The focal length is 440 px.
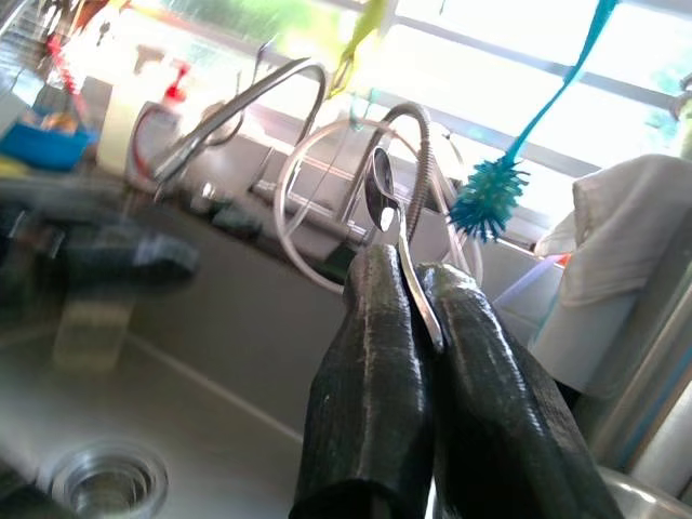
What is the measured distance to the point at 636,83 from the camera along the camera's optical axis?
499mm

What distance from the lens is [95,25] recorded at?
663 millimetres

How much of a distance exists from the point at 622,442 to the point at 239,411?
0.452 m

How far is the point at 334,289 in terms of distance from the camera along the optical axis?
0.533 m

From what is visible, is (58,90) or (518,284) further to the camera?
(58,90)

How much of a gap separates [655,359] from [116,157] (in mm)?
695

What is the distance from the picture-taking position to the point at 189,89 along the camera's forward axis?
2.068ft

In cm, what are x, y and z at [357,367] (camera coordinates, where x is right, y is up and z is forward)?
(0.2, -1.6, 5.9)

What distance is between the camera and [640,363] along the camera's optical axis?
299mm

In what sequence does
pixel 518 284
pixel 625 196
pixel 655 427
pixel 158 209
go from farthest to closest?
pixel 158 209 → pixel 518 284 → pixel 625 196 → pixel 655 427

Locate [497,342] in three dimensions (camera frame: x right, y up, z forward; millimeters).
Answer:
(22, -13, 63)

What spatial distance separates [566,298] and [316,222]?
30.1 cm

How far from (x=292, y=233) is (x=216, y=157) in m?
0.176

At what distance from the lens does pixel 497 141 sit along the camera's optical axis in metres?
0.546

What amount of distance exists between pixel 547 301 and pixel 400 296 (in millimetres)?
492

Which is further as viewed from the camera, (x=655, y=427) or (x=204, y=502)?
(x=204, y=502)

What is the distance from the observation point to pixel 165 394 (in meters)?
0.573

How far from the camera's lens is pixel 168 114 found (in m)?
0.609

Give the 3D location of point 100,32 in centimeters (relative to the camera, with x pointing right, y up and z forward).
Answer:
(-37.9, 33.9, 67.3)

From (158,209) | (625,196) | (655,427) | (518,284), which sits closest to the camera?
(655,427)

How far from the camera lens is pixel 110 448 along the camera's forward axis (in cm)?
46.8

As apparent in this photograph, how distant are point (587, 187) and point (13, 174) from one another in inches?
23.72

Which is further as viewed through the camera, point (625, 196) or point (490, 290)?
point (490, 290)
